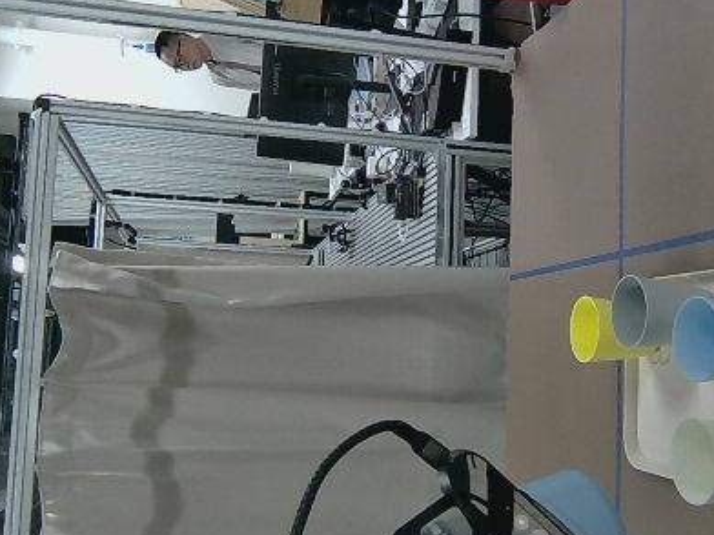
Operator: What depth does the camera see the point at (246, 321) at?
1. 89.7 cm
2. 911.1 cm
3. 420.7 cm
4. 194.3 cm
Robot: 4.
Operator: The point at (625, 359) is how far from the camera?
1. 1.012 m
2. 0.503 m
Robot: 1.
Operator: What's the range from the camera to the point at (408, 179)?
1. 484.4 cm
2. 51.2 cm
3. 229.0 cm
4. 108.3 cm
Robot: 3.
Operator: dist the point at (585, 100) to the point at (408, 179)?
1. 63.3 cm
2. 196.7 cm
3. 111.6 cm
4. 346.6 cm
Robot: 3.
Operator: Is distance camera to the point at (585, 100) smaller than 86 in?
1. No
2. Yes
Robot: 2.
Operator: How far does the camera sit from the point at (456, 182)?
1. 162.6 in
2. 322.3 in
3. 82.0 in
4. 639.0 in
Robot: 3.
